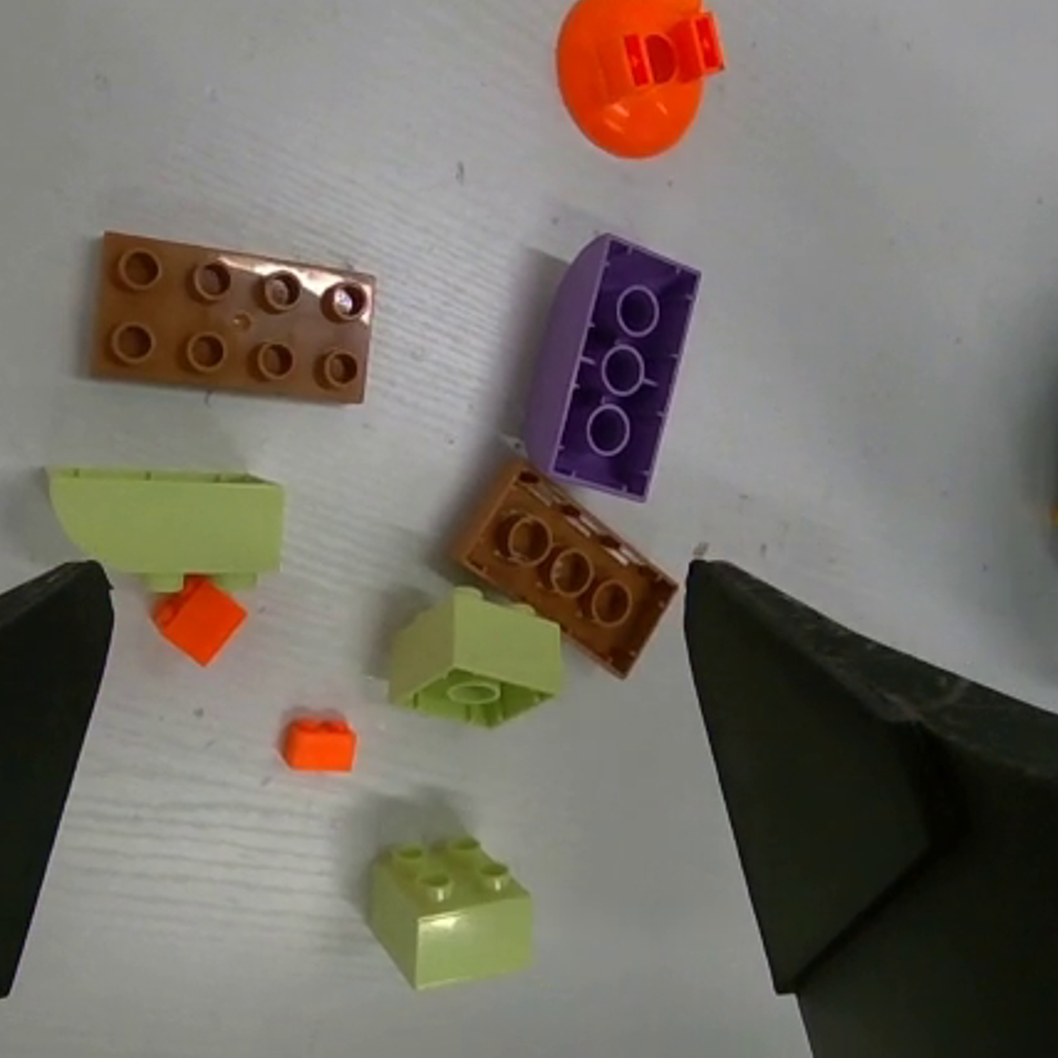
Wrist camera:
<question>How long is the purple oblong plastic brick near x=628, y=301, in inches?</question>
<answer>2.5 inches</answer>
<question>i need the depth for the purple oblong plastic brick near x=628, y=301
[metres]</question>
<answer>0.257 metres</answer>
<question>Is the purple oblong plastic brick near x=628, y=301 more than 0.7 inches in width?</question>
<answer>Yes</answer>
